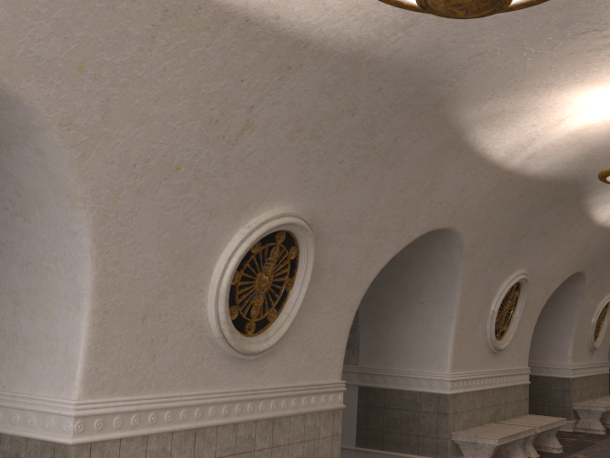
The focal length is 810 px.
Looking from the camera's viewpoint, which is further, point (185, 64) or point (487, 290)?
point (487, 290)

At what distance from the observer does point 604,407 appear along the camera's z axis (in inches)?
579

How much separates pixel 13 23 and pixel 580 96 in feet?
17.1

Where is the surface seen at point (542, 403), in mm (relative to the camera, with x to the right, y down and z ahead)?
(4504, 3317, 15290)

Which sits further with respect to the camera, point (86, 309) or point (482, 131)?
point (482, 131)

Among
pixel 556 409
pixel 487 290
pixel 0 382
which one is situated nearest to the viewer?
pixel 0 382

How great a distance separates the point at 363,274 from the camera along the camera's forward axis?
25.5 feet

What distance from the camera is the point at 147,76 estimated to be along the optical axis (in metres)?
4.56

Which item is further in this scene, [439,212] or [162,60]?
[439,212]

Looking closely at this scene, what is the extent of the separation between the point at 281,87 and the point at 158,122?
91 cm

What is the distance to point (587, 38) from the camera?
5974mm

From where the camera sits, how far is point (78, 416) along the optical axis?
5.04 meters

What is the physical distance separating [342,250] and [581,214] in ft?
17.8

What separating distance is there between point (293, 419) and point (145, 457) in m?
1.82

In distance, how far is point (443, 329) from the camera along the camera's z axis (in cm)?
1014

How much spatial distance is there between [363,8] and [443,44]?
3.14 feet

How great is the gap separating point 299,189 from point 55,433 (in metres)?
2.47

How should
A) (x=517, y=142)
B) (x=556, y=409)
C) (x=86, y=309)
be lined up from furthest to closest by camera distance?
(x=556, y=409)
(x=517, y=142)
(x=86, y=309)

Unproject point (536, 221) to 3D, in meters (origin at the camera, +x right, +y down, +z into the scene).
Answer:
(3.05, -0.09, 10.50)

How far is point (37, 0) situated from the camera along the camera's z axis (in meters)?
3.80

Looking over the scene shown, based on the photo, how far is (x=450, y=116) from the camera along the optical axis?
22.5ft

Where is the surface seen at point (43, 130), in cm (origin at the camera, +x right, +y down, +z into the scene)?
(-140, -53, 436)

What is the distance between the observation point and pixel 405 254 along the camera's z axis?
9879mm
